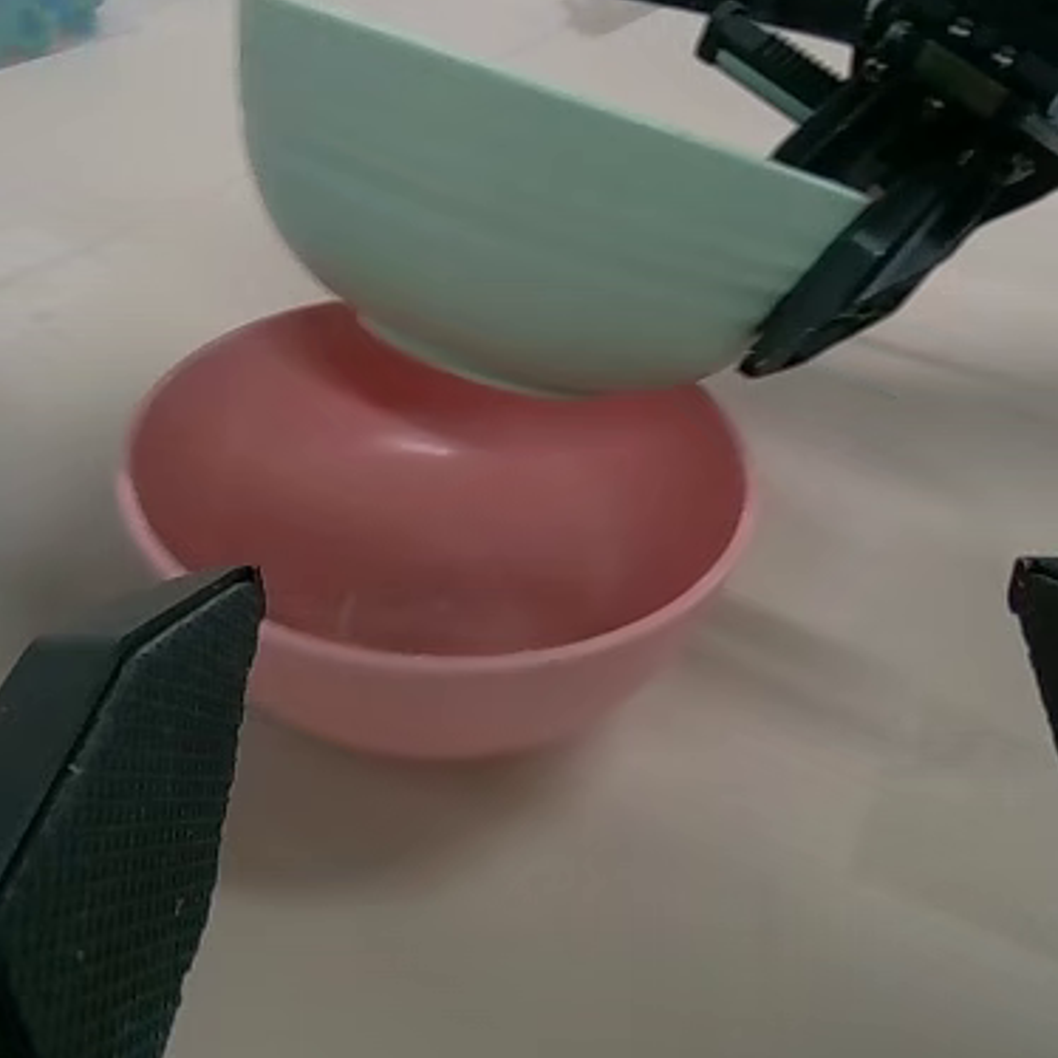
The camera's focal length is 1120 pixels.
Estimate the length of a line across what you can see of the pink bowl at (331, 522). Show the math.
Actual size ≈ 11.9 cm
Edge pixels: (123, 474), (699, 608)
Size in pixels = √((699 - 123)² + (608 - 474)²) = 591 px
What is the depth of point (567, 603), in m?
0.272
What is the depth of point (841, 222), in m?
0.199
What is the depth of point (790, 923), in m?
0.216
